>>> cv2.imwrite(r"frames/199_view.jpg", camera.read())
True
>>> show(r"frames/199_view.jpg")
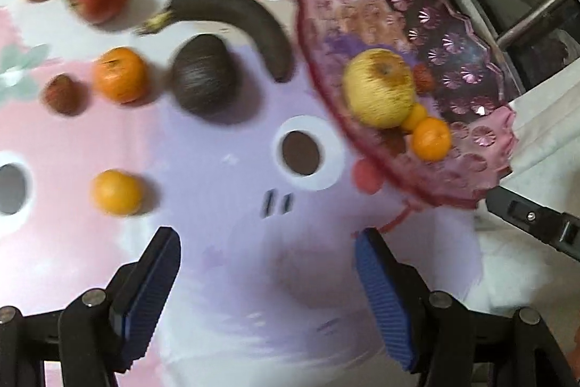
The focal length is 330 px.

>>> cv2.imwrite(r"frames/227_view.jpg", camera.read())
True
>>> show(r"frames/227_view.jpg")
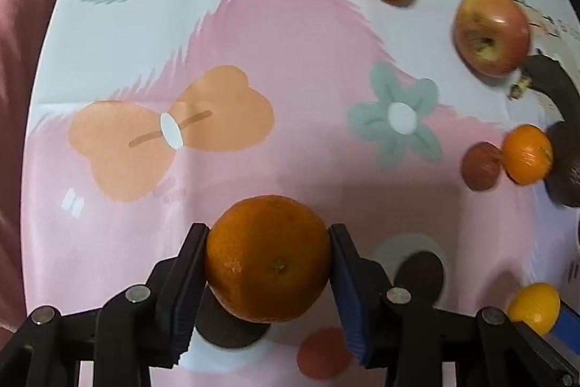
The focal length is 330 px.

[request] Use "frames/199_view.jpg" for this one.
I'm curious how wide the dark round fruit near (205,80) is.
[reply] About 51 millimetres.
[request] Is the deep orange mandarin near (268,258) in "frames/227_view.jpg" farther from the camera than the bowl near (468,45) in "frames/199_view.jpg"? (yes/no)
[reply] No.
